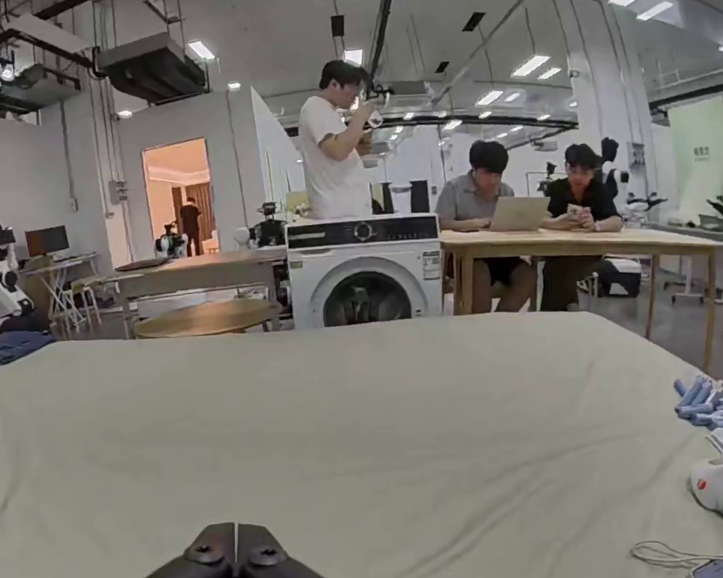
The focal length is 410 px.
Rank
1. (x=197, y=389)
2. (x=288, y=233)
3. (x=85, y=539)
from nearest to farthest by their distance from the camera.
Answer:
(x=85, y=539) → (x=197, y=389) → (x=288, y=233)

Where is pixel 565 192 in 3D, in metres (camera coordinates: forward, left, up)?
(2.328, -1.241, 0.586)

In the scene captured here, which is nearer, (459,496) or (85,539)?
(85,539)

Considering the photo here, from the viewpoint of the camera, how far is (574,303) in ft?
7.497

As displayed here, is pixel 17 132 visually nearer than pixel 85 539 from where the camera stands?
No

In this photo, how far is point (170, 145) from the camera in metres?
5.976

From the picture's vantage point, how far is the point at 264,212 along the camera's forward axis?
2.962m

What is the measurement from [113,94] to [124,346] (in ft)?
21.723

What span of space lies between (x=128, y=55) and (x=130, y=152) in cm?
196.4

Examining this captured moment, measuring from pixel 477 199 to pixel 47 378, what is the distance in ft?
7.273

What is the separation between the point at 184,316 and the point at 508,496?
1967 millimetres

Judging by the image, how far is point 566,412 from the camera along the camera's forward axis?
586 millimetres

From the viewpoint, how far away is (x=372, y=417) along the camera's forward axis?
0.594 m

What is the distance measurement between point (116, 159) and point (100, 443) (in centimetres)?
670.3

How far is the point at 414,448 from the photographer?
1.673 ft

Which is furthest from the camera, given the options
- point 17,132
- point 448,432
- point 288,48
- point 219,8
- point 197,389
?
point 288,48

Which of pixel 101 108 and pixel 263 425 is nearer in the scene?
pixel 263 425

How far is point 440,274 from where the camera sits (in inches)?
63.45

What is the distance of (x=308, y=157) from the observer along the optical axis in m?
2.068

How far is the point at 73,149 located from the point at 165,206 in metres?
1.853

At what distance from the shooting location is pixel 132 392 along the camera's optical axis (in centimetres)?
69.0

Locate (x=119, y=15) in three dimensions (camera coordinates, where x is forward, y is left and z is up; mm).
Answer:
(5424, 3698, 5020)

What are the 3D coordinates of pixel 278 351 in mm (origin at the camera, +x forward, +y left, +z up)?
(940, 191, -144)
